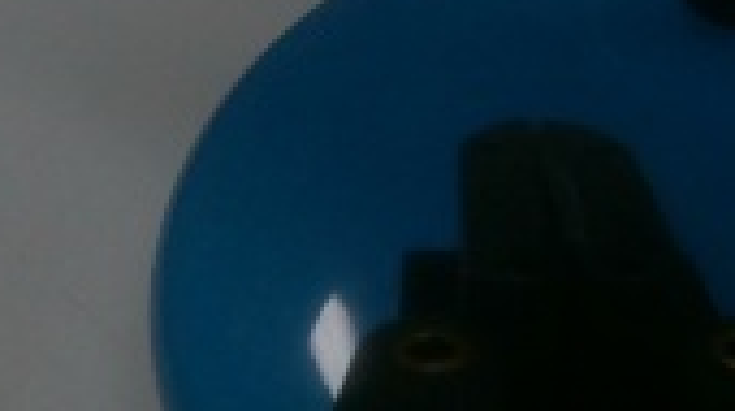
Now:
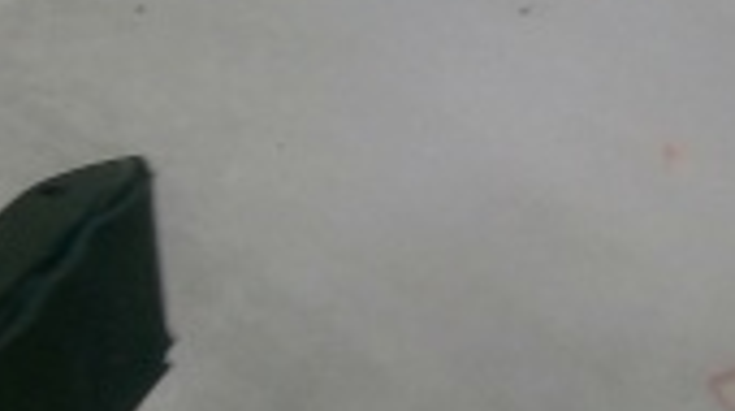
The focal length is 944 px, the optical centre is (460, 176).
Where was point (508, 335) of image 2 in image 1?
out of view
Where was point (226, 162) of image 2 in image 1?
out of view
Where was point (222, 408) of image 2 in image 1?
out of view
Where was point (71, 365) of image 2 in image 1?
on the gripper
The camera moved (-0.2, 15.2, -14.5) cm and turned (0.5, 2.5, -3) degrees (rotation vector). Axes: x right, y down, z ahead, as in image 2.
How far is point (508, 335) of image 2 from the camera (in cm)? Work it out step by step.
In image 1: out of view, so can't triangulate
Estimated depth ≈ 14.2 cm
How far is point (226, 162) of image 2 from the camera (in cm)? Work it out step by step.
In image 1: out of view, so can't triangulate
Estimated depth ≈ 17.3 cm
